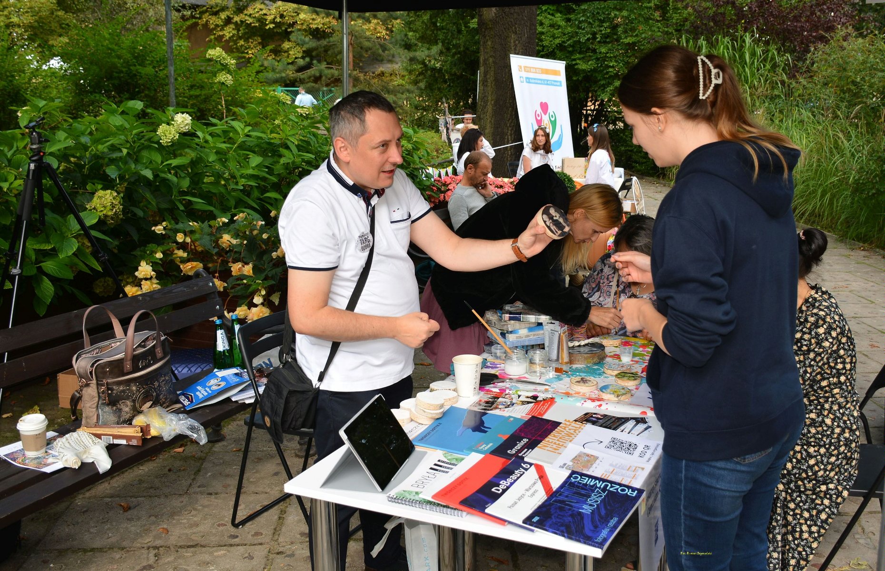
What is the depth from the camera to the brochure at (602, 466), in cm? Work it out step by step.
Edge pixels: (560, 455), (646, 476)
True size across the line of sight ~ 23.5 cm
Size in the image = sqrt((646 - 560)**2 + (476 - 455)**2) = 89 px
Focal length ~ 690 px
Distance = focal length * true size / size in the image = 690 * 23.5 / 89 = 182.2 cm
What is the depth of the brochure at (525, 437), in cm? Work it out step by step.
Edge pixels: (489, 453), (560, 422)
True size across the line of sight ~ 22.5 cm
Size in the image = sqrt((560 - 489)**2 + (453 - 422)**2) = 77 px
Distance = focal length * true size / size in the image = 690 * 22.5 / 77 = 201.6 cm
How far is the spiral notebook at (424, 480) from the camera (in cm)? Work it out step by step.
Edge pixels: (388, 500), (463, 457)
True size across the line of sight ~ 22.2 cm
Size in the image = sqrt((463 - 388)**2 + (500 - 457)**2) = 86 px
Distance = focal length * true size / size in the image = 690 * 22.2 / 86 = 178.1 cm
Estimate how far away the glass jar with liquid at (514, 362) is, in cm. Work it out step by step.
Edge pixels: (516, 348), (516, 376)
True size across the line of sight ~ 10.2 cm
Size in the image = 376 - 348 = 28 px
Distance = focal length * true size / size in the image = 690 * 10.2 / 28 = 251.4 cm
